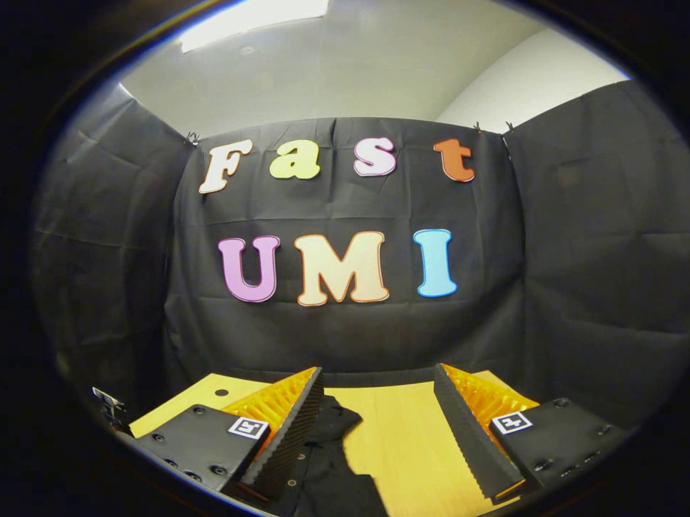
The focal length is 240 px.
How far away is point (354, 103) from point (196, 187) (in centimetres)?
230.6

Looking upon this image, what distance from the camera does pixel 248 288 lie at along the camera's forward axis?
89.2 centimetres

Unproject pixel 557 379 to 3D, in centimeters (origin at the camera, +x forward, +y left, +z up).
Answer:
(54.5, -87.4, -55.0)

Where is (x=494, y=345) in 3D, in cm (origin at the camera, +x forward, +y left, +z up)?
(82.3, -65.6, -42.1)

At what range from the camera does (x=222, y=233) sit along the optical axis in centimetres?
91.6

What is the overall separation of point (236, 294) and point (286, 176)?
59.6 centimetres

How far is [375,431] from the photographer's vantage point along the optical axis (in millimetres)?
431

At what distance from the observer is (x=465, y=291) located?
2.813 ft

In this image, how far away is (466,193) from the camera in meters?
0.928

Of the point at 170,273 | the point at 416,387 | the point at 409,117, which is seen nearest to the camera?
the point at 416,387

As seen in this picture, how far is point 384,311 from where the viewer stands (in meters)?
0.873

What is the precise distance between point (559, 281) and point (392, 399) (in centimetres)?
83.0

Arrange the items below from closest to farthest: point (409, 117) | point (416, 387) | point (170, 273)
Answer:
1. point (416, 387)
2. point (170, 273)
3. point (409, 117)

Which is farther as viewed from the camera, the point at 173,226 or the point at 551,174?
the point at 173,226

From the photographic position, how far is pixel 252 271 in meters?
0.903

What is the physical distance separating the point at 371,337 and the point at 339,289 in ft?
0.803

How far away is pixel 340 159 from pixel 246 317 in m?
0.851

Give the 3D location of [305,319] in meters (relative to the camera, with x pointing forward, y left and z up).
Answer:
(0.877, 0.157, -0.260)

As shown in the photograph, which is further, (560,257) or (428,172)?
(428,172)

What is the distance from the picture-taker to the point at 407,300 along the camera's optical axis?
0.876 m

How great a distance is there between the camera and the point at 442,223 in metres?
0.915

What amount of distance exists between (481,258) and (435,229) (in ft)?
0.775
